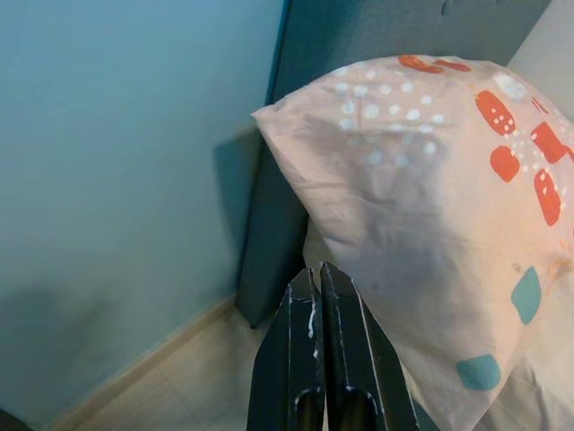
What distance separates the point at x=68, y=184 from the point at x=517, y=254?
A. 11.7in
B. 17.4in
B
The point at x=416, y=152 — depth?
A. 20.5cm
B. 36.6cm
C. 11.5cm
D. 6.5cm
B
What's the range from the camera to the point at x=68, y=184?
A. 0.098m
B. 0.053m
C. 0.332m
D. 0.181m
C
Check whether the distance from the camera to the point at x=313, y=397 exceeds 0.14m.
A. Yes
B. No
B
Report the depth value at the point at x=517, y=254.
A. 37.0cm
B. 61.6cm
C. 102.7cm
A
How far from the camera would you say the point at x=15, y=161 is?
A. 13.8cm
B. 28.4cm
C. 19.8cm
B
